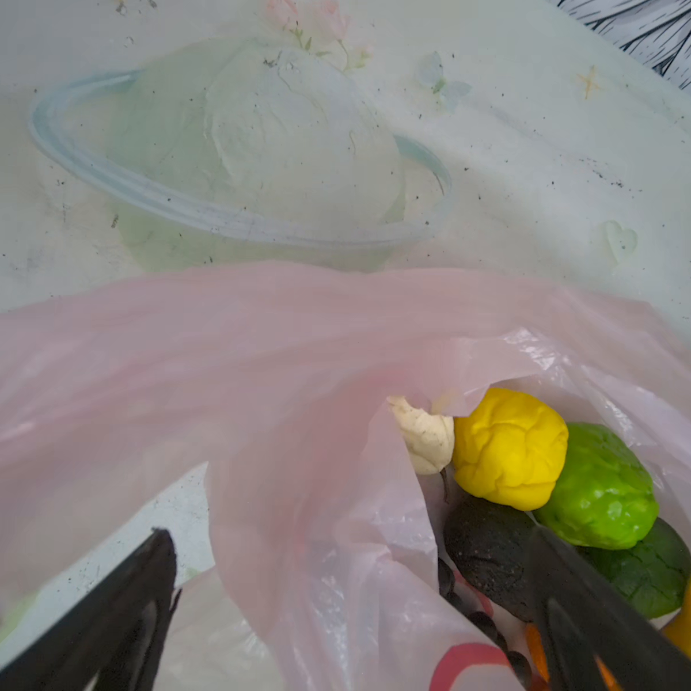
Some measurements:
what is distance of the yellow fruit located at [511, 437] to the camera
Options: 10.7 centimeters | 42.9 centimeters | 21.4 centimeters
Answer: 21.4 centimeters
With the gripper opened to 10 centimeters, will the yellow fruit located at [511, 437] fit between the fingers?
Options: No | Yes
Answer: Yes
